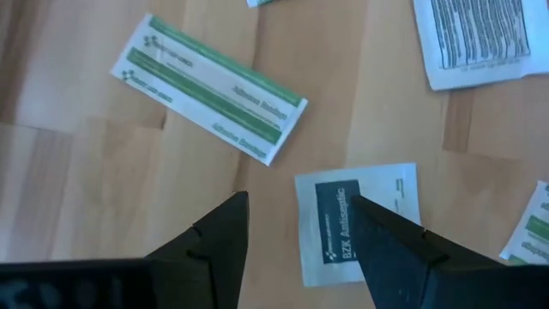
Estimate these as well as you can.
1. Reading the objects left to right like words in a sentence, does the square packet at <332, 225> come after or before the strip?
after
2. Dragging the mouse pointer from the strip to the square packet at <332, 225> in this image, which way would it move, right or left?
right
3. In a NumPy image array indexed as img[row, col] with row 0 at the top, is the row index of the strip smaller than that of the square packet at <332, 225>?
yes
